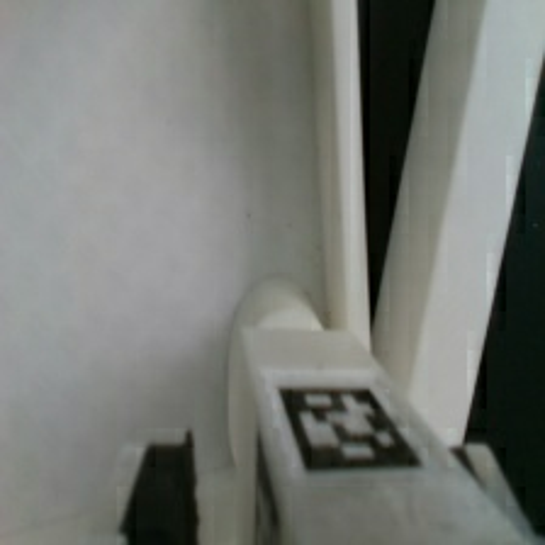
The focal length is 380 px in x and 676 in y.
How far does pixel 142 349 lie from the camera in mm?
128

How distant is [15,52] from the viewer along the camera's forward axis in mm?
114

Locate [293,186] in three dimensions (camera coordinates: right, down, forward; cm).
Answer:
(0.6, -1.6, 12.9)

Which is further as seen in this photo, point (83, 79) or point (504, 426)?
point (504, 426)

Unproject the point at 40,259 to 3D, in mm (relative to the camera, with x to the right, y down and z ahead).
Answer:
(-74, -2, 120)

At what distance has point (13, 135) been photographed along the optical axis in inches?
4.56

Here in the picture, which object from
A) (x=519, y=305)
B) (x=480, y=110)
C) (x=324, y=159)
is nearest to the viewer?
(x=480, y=110)

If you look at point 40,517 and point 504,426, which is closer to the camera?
point 40,517

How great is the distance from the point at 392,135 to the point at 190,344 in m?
0.081

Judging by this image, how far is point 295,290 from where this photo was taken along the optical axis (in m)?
0.131

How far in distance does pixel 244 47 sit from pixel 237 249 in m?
0.037

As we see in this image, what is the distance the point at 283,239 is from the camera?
5.14 inches

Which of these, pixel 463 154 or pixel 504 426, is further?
pixel 504 426

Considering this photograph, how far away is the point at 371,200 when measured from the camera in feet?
0.447

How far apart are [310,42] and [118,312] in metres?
0.080

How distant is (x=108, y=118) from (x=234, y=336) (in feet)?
0.181

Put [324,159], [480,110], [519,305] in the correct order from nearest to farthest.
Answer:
[480,110]
[324,159]
[519,305]

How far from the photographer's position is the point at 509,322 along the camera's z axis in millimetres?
149

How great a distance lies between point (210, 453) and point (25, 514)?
0.058 meters

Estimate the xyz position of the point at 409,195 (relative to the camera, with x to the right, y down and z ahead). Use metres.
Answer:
(0.045, -0.014, 0.129)

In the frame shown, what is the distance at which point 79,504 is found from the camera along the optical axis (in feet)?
0.389

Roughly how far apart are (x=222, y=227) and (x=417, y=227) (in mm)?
63

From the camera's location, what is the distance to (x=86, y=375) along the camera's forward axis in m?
0.125
